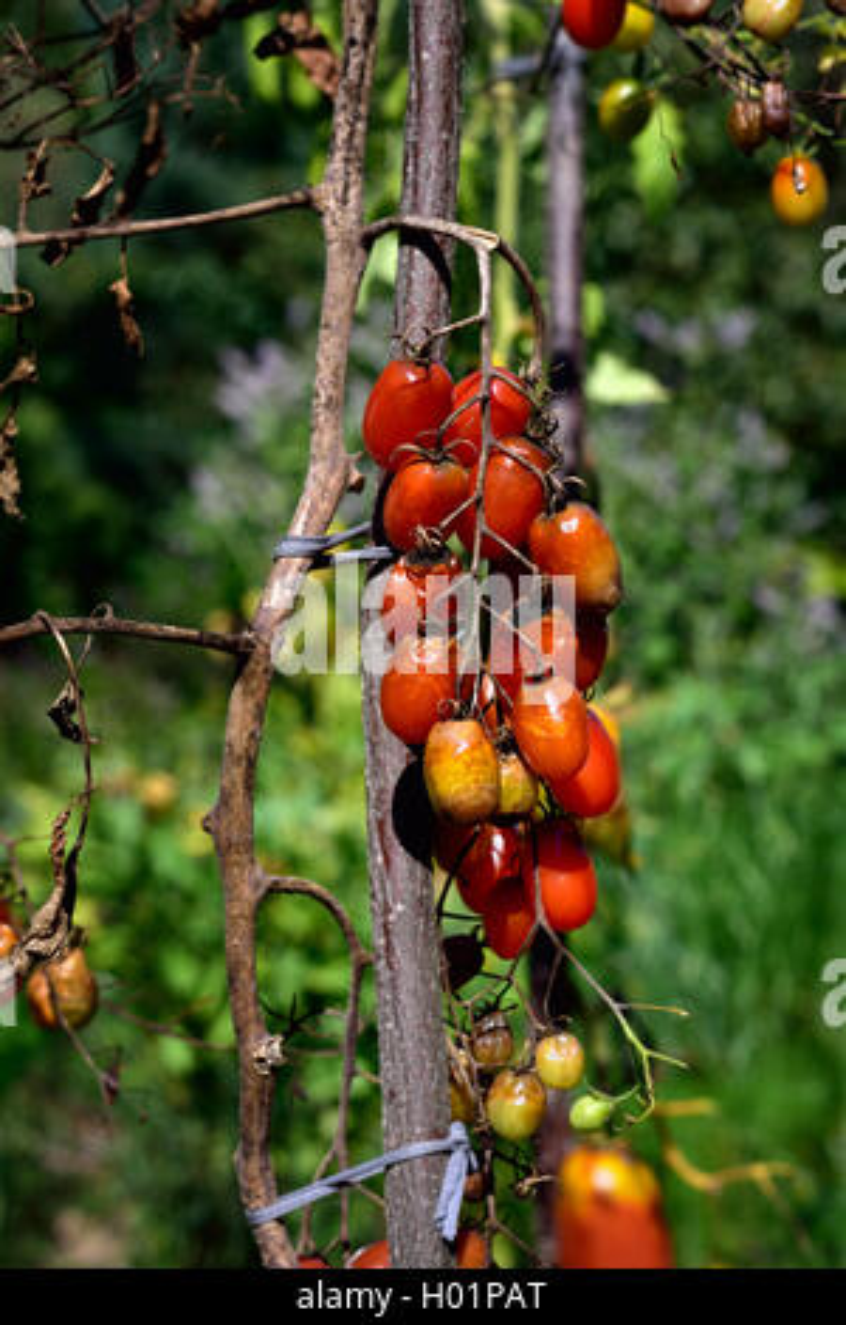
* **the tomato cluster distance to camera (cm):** 111.2
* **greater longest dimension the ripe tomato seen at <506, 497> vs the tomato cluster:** tomato cluster
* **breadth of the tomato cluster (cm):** 11.4
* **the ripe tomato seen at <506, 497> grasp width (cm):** 3.9
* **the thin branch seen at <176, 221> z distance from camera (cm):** 114.5
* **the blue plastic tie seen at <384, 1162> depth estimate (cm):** 112.3
